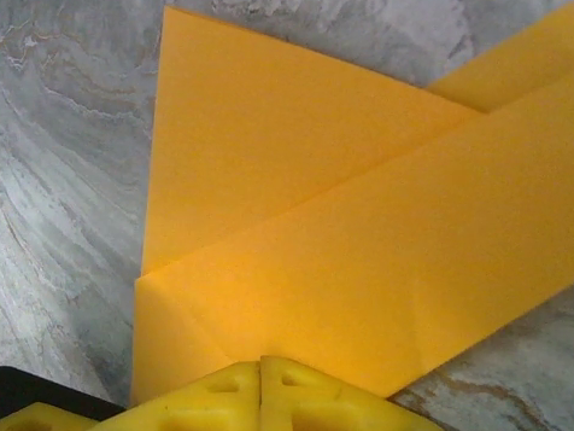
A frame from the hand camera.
Operator: Can you tell how far the surface at (x=413, y=139) is from the camera?
a. 19.3 centimetres b. 32.7 centimetres c. 11.3 centimetres d. 6.7 centimetres
Robot: d.
Operator: Depth reading at the surface at (x=379, y=5)?
a. 12.0 centimetres b. 6.7 centimetres
Robot: b.
Operator: Guess how far the surface at (x=554, y=367) is from the lens.
a. 2.9 centimetres b. 6.0 centimetres c. 12.5 centimetres
Robot: b.
